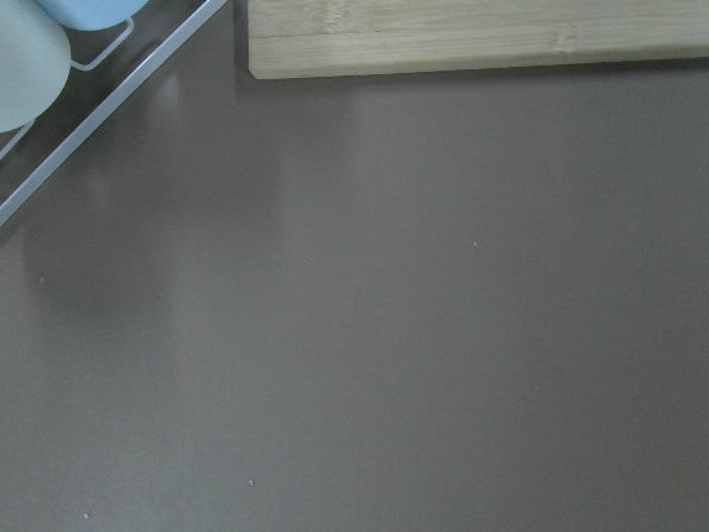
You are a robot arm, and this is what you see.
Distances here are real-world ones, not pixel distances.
Q: What's the as-the-crow-flies distance from the spot at (348, 137) to the spot at (449, 152)? Reply in plain English.
A: Around 6.3 cm, point to point.
Q: Now find how far the spot at (217, 25) is from the spot at (245, 142). Reply in plain English.
A: My estimate is 7.8 cm.
Q: Distance between the spot at (684, 182) and the spot at (134, 329) please
Reply in plain English.
A: That's roughly 34.8 cm.
